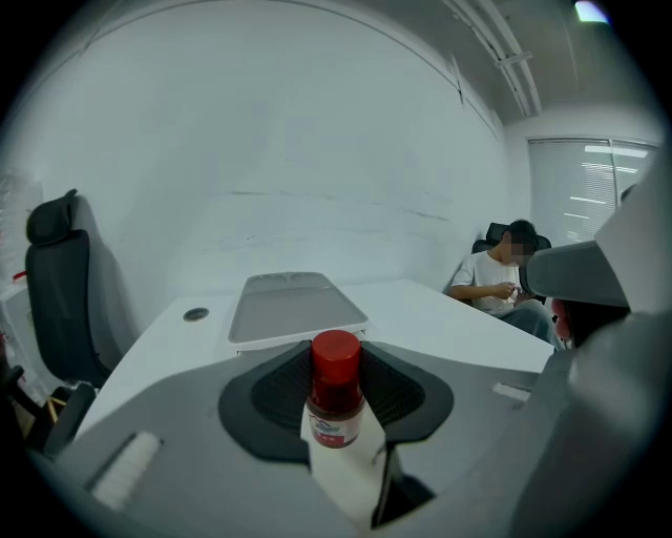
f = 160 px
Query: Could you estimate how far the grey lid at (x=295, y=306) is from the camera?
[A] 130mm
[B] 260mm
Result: B
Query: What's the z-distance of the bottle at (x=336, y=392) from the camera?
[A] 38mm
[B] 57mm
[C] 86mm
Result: C
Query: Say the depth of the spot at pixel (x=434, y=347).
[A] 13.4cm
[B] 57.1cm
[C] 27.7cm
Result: C
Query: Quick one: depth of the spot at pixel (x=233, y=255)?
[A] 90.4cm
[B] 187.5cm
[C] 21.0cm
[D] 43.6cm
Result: D
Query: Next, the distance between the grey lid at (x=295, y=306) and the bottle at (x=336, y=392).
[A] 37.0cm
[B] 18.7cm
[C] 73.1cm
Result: B
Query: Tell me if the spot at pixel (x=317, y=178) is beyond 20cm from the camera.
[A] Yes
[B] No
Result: A
